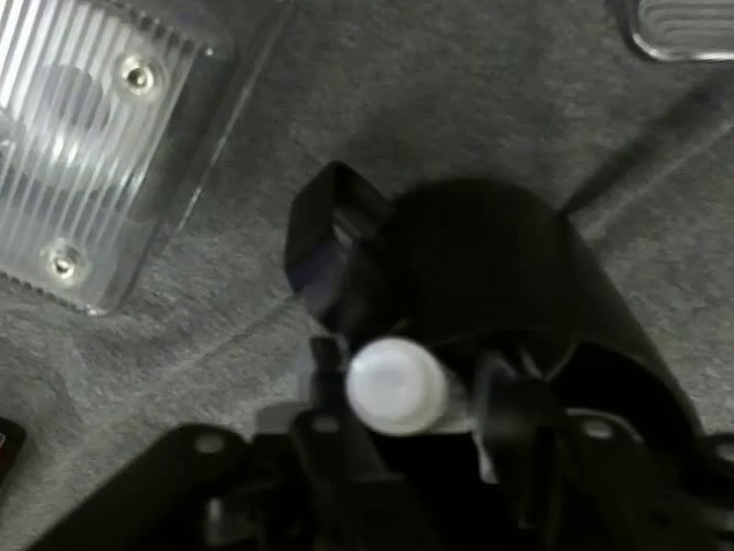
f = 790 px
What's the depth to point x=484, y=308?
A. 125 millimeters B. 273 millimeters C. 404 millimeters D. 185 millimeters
D. 185 millimeters

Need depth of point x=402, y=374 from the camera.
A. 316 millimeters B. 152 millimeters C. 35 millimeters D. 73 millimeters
B. 152 millimeters

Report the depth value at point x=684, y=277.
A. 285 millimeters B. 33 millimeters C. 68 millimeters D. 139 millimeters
A. 285 millimeters

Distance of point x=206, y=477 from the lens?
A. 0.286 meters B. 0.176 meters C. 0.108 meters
C. 0.108 meters

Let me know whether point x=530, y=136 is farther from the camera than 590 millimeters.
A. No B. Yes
A. No

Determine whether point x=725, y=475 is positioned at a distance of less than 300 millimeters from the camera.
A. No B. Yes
B. Yes

